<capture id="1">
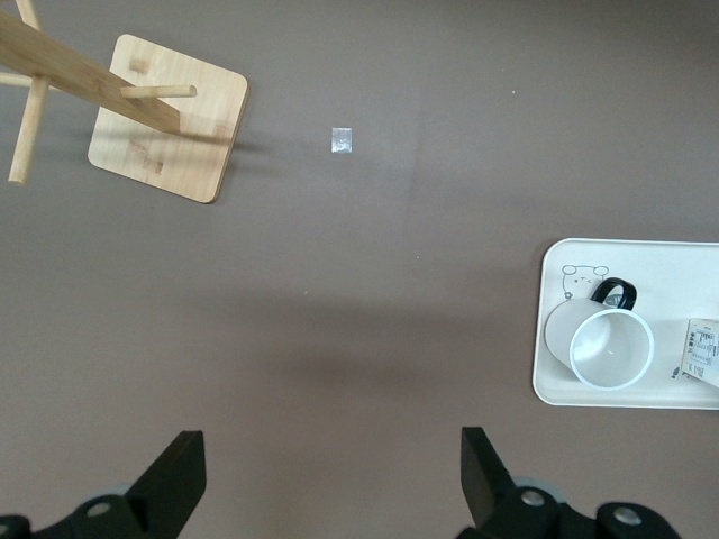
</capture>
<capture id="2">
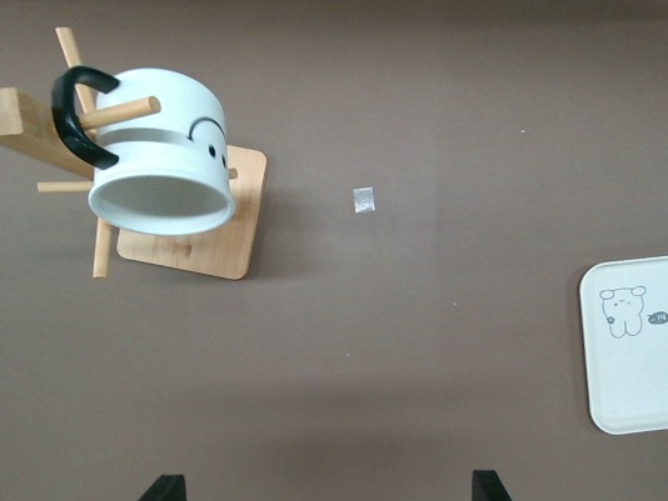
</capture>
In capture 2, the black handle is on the left.
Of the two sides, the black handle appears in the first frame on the right.
